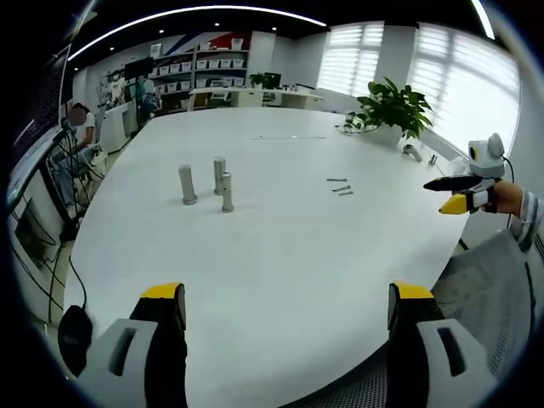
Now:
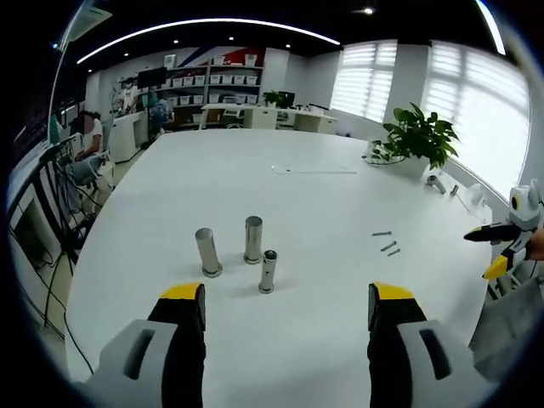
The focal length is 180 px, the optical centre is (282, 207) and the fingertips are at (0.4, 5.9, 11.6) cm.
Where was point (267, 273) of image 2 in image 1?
[227, 195]
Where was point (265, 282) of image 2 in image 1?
[226, 203]
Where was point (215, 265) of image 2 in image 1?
[192, 196]
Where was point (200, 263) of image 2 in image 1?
[181, 197]
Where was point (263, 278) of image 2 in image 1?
[224, 200]
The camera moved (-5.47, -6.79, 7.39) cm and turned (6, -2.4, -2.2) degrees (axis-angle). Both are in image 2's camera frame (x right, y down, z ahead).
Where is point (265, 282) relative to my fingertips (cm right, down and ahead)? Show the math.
In image 1: (226, 203)
Lens distortion: too large to triangulate
Estimated depth ≈ 18.5 cm
Right of the camera ≈ -1.9 cm
Down from the camera ≈ 8.2 cm
Offset = (right, down, depth) - fingertips = (-1.9, 8.2, 18.5) - (0.4, 5.9, 11.6) = (-2.3, 2.3, 6.9) cm
Between the fingers? no
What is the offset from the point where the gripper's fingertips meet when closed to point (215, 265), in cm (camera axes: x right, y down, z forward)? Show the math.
In image 1: (192, 196)
Lens distortion: too large to triangulate
Estimated depth ≈ 19.7 cm
Right of the camera ≈ -8.1 cm
Down from the camera ≈ 6.9 cm
Offset = (right, down, depth) - fingertips = (-8.1, 6.9, 19.7) - (0.4, 5.9, 11.6) = (-8.5, 1.0, 8.1) cm
Between the fingers? no
